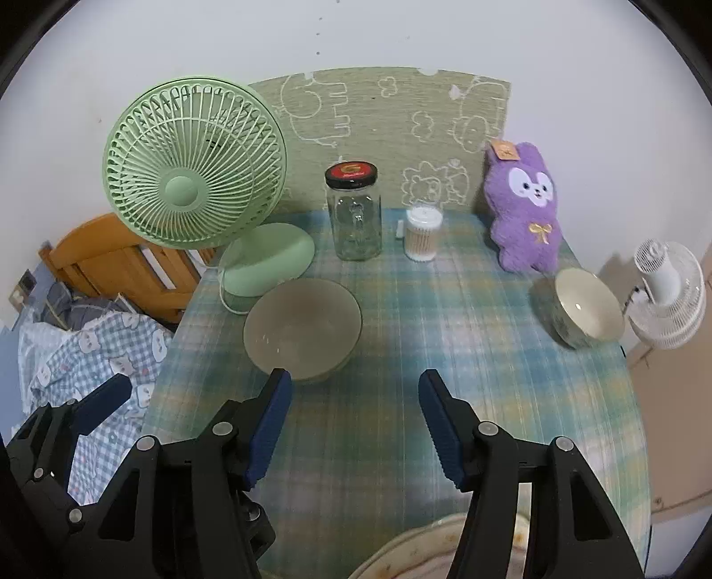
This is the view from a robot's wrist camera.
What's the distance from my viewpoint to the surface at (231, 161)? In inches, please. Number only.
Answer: 8.3
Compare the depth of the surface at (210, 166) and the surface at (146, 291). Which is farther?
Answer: surface at (146, 291)
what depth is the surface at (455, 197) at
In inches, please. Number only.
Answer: 18.2
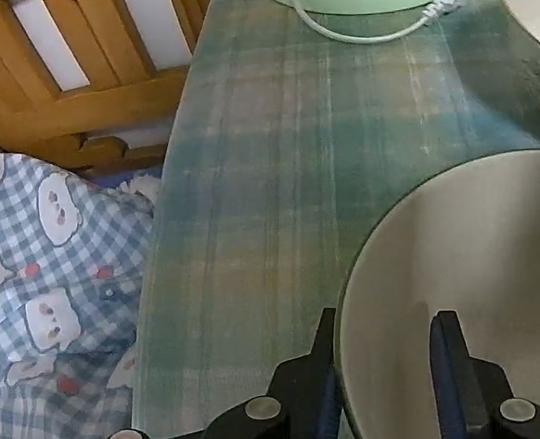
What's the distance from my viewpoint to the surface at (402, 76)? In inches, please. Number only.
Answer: 9.5
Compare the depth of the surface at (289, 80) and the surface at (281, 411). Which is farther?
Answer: surface at (289, 80)
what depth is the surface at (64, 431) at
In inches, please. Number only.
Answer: 13.7
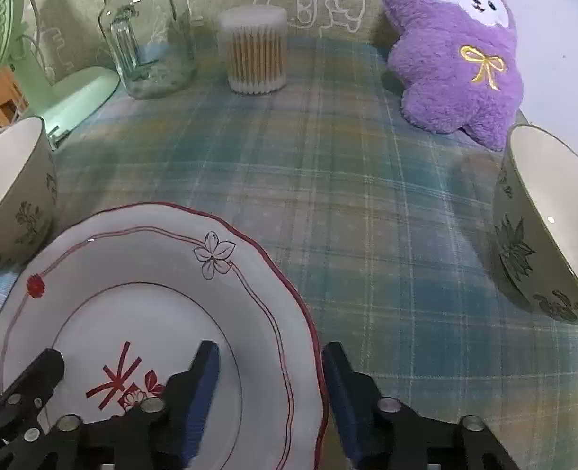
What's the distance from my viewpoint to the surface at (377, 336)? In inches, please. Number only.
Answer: 5.1
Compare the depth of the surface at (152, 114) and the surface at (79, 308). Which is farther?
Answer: surface at (152, 114)
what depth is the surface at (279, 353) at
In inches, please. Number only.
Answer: 3.9
